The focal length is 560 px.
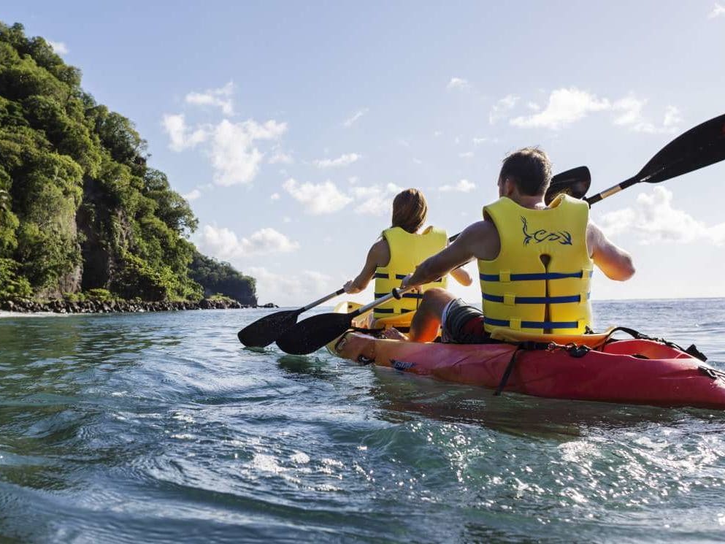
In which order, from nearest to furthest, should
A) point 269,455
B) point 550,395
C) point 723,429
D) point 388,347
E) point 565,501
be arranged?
point 565,501
point 269,455
point 723,429
point 550,395
point 388,347

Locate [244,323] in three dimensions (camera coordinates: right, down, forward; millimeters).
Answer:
(-4244, 1833, 19837)

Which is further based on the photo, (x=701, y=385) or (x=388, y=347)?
(x=388, y=347)

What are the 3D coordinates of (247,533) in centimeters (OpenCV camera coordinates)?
(-35, 80, 168)

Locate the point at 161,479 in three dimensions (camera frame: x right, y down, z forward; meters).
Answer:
(-0.79, 0.82, 2.17)

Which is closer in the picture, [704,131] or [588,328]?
[588,328]

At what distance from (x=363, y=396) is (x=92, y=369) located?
320 cm

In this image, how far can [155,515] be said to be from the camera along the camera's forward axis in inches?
71.3

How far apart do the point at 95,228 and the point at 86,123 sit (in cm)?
1074

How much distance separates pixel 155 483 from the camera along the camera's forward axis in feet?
6.97

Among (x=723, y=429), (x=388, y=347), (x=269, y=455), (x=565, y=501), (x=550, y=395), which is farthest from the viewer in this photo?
(x=388, y=347)

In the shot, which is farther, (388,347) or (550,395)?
(388,347)

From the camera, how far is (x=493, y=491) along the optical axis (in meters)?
2.08

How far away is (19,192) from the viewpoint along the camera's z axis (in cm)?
3733

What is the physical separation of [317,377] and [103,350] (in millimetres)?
4323

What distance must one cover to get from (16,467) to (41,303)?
3534 cm

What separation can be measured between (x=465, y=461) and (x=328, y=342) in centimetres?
429

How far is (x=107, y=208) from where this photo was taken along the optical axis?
47101 millimetres

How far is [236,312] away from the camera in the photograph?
43977mm

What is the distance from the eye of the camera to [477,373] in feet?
13.6

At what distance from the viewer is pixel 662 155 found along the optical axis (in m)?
6.03

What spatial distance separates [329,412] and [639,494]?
75.7 inches

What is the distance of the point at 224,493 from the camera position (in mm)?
2023
